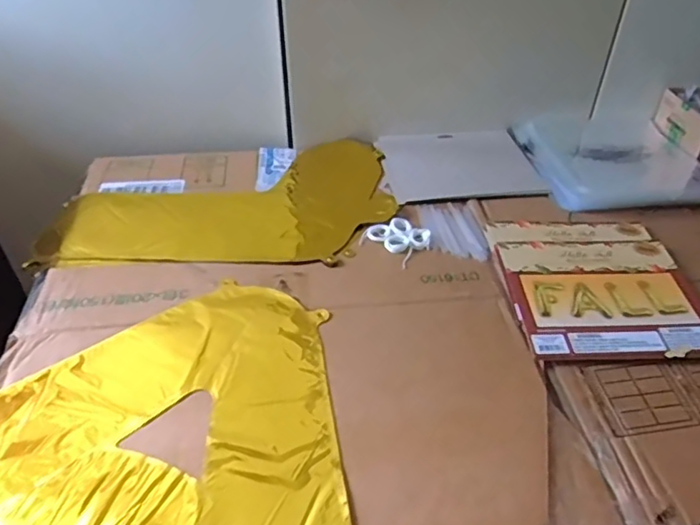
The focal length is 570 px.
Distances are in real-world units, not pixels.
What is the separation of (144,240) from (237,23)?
0.308m

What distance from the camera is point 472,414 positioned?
48.0cm

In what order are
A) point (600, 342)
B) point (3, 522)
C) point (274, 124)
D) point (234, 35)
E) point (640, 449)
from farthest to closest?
point (274, 124) → point (234, 35) → point (600, 342) → point (640, 449) → point (3, 522)

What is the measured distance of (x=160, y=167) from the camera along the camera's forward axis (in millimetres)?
806

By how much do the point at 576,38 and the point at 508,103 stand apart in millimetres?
190

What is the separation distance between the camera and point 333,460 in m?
0.450

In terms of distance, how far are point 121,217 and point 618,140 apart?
0.822m

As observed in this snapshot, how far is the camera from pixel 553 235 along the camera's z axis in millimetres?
682

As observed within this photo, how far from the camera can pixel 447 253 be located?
0.652 m

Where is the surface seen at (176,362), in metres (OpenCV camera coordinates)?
(-0.152, 0.089, 0.520)

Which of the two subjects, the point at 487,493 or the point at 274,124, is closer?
the point at 487,493

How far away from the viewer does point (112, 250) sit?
647 millimetres

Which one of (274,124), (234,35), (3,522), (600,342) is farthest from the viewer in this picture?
(274,124)

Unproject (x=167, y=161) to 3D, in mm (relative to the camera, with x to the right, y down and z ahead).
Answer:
(-249, -139, 807)

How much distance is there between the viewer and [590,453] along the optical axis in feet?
1.532

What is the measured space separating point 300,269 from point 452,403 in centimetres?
22.2

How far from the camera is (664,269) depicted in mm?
642

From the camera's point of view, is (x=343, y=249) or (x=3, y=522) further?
(x=343, y=249)

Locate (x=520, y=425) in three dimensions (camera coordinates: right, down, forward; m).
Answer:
(0.144, 0.138, 0.473)

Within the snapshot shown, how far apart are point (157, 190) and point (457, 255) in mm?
385

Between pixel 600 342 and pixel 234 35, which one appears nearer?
pixel 600 342

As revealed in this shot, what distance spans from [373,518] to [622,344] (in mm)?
301

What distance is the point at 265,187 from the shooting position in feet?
2.477
